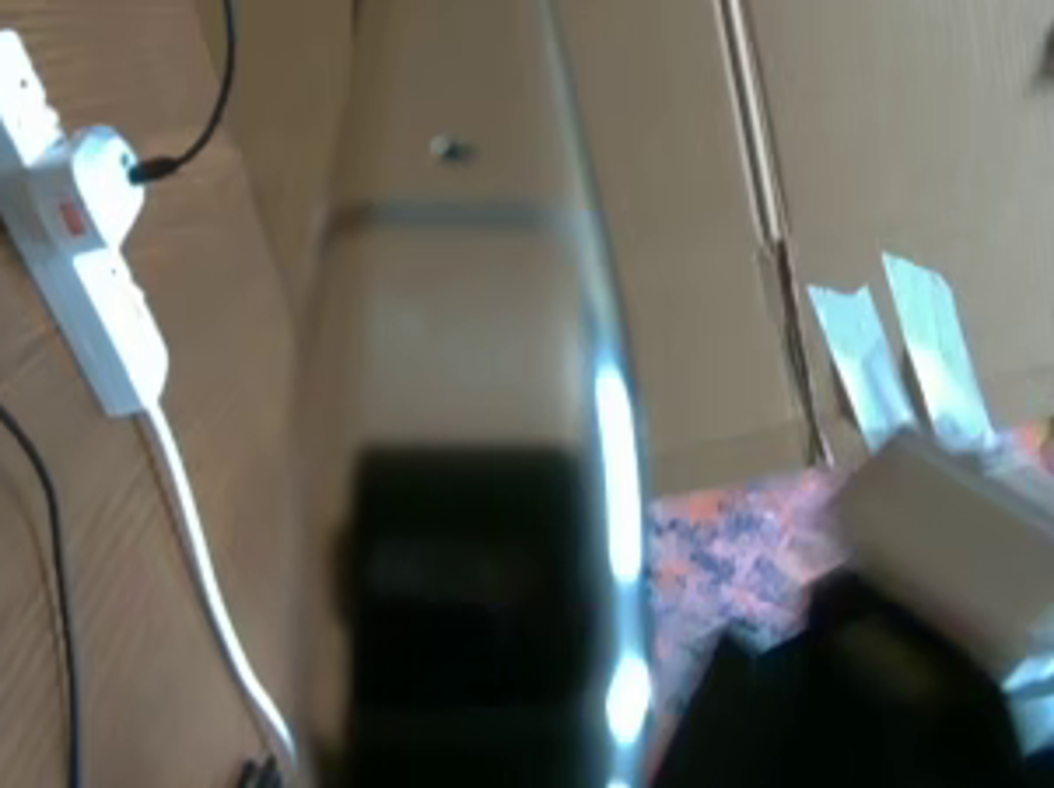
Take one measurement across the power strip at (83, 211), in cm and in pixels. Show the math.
Physical size ≈ 6.2 cm
Edge pixels: (19, 246), (134, 185)
Apparent size = √((134 − 19)² + (246 − 185)²) = 130 px
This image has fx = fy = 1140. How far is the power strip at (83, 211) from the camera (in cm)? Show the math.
Distance = focal length × physical size / apparent size = 1140 × 6.2 / 130 = 54.4 cm
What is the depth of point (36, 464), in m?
0.531
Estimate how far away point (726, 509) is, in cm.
109.5
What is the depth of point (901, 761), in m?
0.213
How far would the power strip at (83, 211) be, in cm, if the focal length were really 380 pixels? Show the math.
Distance = focal length × physical size / apparent size = 380 × 6.2 / 130 = 18.1 cm
